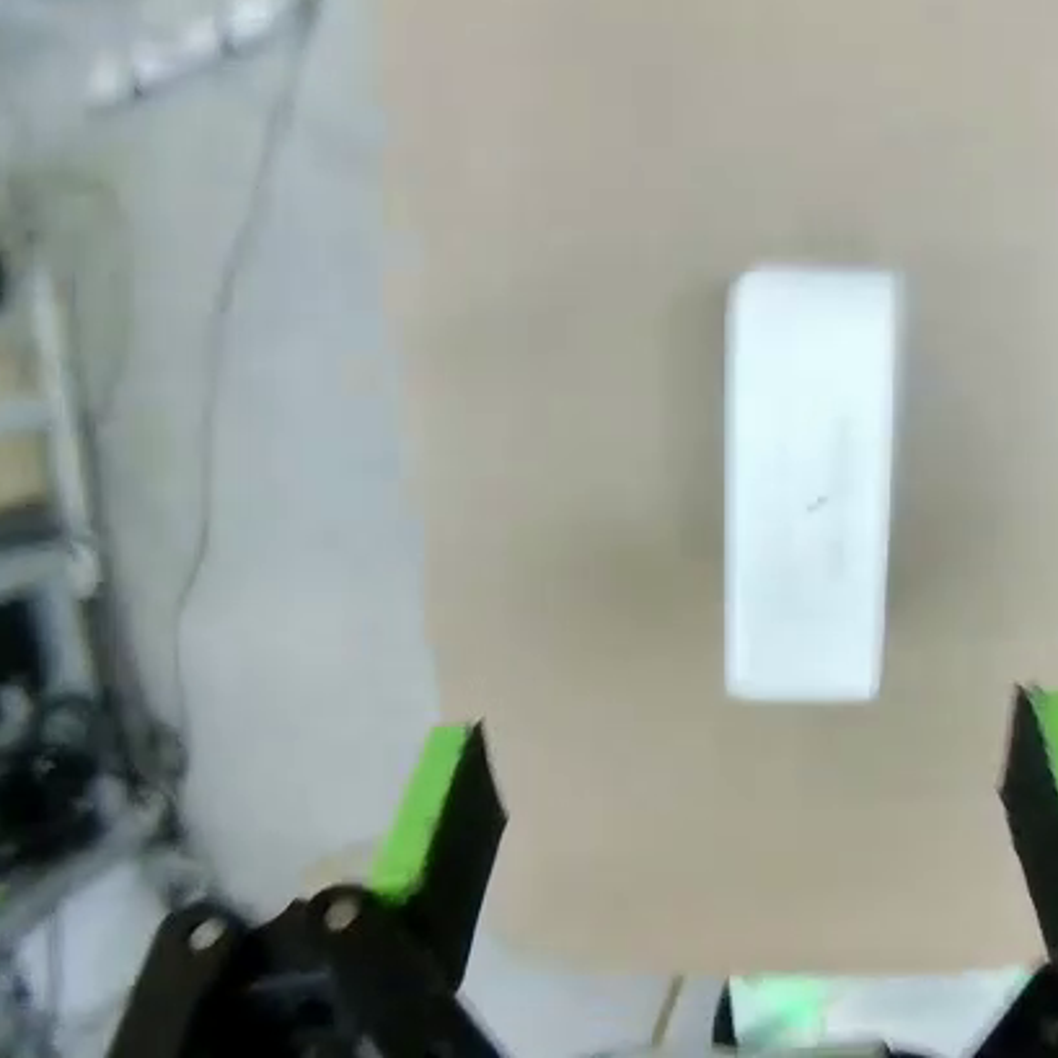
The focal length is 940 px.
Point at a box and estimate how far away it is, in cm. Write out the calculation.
Pixel: (813, 482)
Edges: (798, 699), (815, 267)
Apparent size = √((815 − 798)² + (699 − 267)²) = 432 px
Real size ≈ 13.4 cm
Depth = focal length × real size / apparent size = 940 × 13.4 / 432 = 29.2 cm
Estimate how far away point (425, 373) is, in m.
0.377
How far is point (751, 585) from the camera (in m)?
0.284
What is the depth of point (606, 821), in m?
0.390
